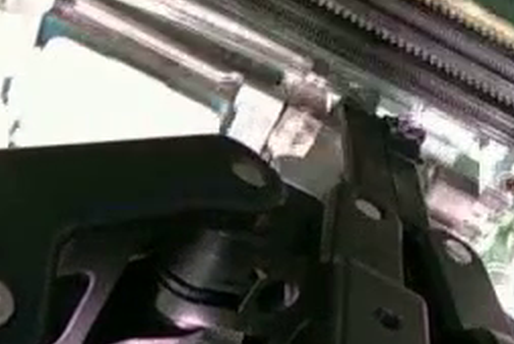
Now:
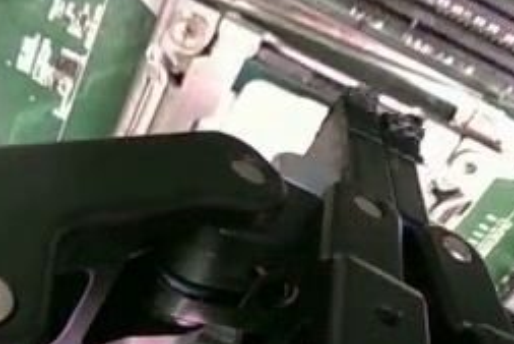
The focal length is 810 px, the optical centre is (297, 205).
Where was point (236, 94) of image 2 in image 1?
[41, 50]
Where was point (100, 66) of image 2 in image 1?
out of view
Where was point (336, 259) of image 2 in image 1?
on the gripper
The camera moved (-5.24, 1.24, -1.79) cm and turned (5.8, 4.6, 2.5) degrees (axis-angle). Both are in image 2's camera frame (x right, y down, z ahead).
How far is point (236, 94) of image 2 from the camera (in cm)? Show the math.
In image 1: (41, 50)
Lens distortion: small
With the camera's turn undone = (41, 50) rotated by (-5.8, -4.6, -2.5) degrees = (-33, 143)
Disparity in x = -33 - 236 = -269 px
Pixels from centre = -33 - 297 = -330 px
Depth = (focal length * move right - pixels from centre * move ahead) / disparity = (810 * (-5.24) - (-330) * (-1.79)) / (-269) = (-4244.4 - 590.7) / (-269) = -4835.1 / (-269) = 18.0 cm
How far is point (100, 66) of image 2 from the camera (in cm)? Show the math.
In image 1: out of view, so can't triangulate
Depth by eye ~ 18.6 cm
